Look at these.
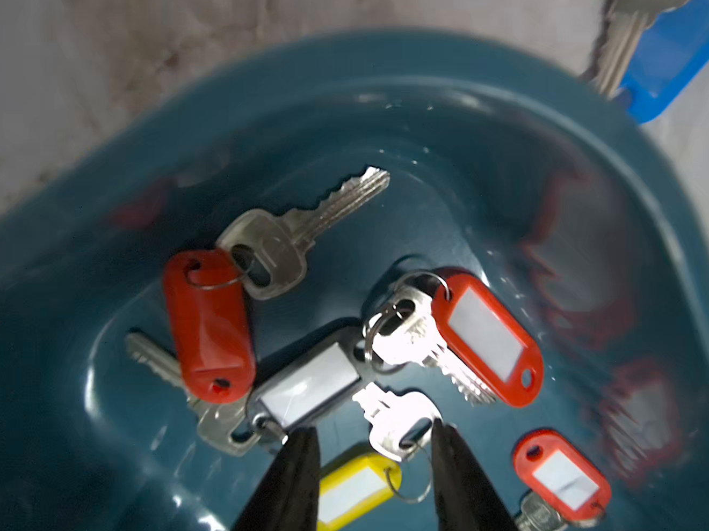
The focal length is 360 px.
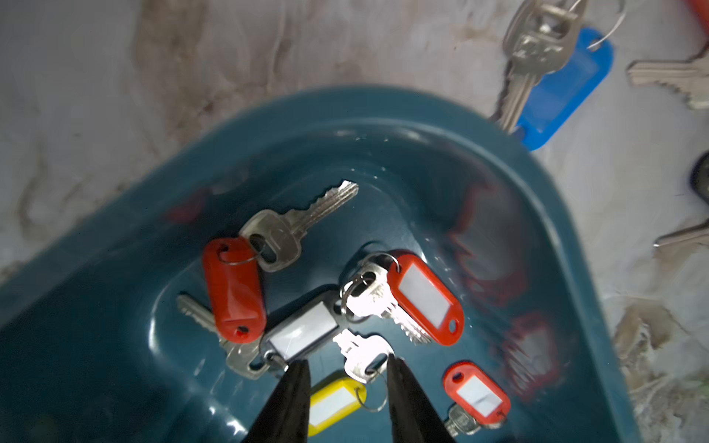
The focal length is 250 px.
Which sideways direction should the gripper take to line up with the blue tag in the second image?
right

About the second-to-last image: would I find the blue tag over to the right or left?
right

